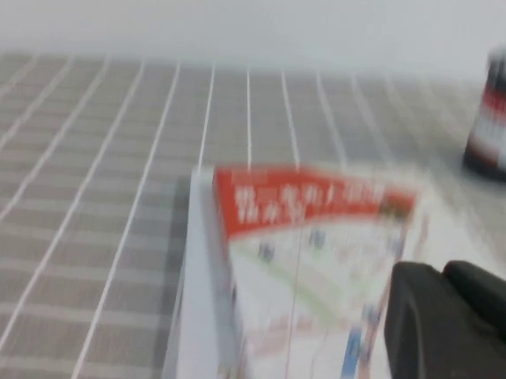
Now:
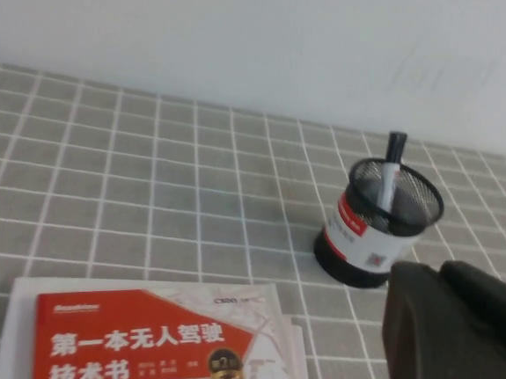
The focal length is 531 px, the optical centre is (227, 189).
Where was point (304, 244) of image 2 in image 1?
[451, 159]
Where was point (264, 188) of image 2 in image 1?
[400, 122]
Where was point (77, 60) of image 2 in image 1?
[213, 49]
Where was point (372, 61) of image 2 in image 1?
[490, 8]
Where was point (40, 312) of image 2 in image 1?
[220, 177]
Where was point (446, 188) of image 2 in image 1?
out of view
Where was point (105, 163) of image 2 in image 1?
[248, 112]
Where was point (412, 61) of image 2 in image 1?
out of view
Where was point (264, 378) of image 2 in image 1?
[436, 216]
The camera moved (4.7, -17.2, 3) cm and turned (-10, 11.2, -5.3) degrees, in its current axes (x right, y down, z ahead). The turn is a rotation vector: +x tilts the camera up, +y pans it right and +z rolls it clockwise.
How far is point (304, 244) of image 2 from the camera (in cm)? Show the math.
Match in image 1: (451, 159)
Lens distortion: small
With the camera's turn undone = (451, 159) rotated by (10, -11.2, 5.3) degrees = (346, 84)
Shift in y = 84 − 244 = -160 px
Pixels from centre = 84 − 189 = -105 px
Depth = (focal length × move down − pixels from centre × move ahead) / shift = (531 × (-17.2) − (-105) × 3) / (-160) = (-9133.2 − (-315)) / (-160) = -8818.2 / (-160) = 55.1 cm
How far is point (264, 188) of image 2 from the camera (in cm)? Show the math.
Match in image 1: (400, 122)
Lens distortion: small
With the camera's turn undone = (400, 122) rotated by (10, -11.2, 5.3) degrees = (304, 41)
Shift in y = 41 − 188 = -147 px
Pixels from centre = 41 − 189 = -148 px
Depth = (focal length × move down − pixels from centre × move ahead) / shift = (531 × (-17.2) − (-148) × 3) / (-147) = (-9133.2 − (-444)) / (-147) = -8689.2 / (-147) = 59.1 cm
